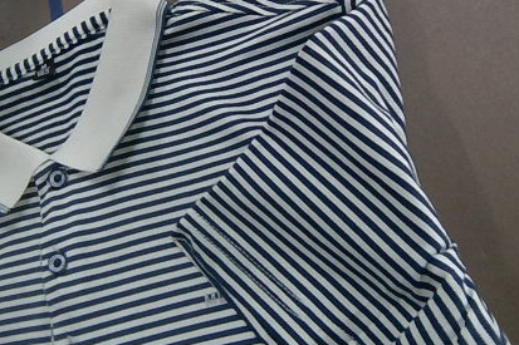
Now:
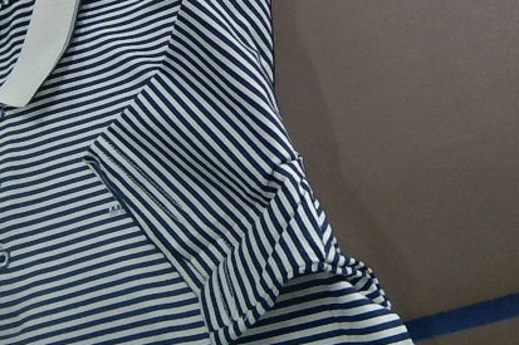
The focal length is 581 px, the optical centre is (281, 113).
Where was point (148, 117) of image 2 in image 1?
[252, 187]
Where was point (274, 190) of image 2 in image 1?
[431, 287]
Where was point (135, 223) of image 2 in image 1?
[239, 317]
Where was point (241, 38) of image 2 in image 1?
[371, 96]
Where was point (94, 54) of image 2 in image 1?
[178, 108]
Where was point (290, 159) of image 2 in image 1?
[446, 248]
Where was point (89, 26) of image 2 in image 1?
[170, 76]
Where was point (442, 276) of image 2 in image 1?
out of view
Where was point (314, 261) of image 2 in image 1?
out of view
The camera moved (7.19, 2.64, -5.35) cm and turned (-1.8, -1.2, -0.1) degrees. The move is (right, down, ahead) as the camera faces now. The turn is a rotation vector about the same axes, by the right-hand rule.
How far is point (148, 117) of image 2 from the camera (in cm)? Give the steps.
Same point in image 1: (252, 187)
Lens distortion: small
Corrected for the turn = (252, 187) rotated by (1.8, 1.2, 0.1) degrees = (264, 168)
Parallax in x = 264 − 148 = 116 px
Pixels from centre = 264 − 281 = -17 px
Depth = (focal length × move right − pixels from centre × move ahead) / parallax = (581 × 7.19 − (-17) × (-5.35)) / 116 = (4177.39 − 90.95) / 116 = 4086.44 / 116 = 35.2 cm
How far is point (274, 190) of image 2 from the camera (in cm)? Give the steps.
Same point in image 1: (431, 287)
Lens distortion: small
Corrected for the turn = (431, 287) rotated by (1.8, 1.2, 0.1) degrees = (442, 268)
Parallax in x = 442 − 274 = 168 px
Pixels from centre = 442 − 281 = 161 px
Depth = (focal length × move right − pixels from centre × move ahead) / parallax = (581 × 7.19 − 161 × (-5.35)) / 168 = (4177.39 − (-861.35)) / 168 = 5038.74 / 168 = 30.0 cm
